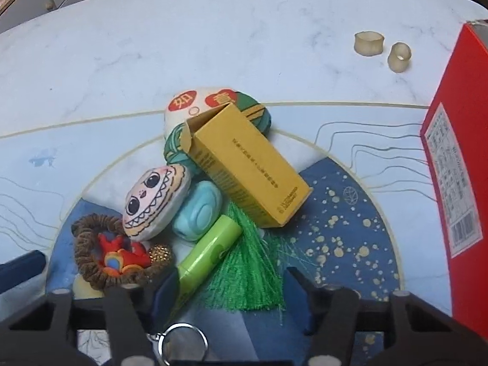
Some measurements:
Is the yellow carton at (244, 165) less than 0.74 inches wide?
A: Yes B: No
B

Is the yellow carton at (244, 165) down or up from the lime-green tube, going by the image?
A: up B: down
A

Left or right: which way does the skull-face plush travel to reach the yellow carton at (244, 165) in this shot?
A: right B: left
A

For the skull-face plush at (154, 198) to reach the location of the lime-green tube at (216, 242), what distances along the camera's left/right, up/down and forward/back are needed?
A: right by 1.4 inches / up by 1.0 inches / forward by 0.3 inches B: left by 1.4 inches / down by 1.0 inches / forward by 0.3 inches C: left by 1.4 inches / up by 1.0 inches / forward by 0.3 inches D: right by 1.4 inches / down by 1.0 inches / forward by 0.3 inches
D

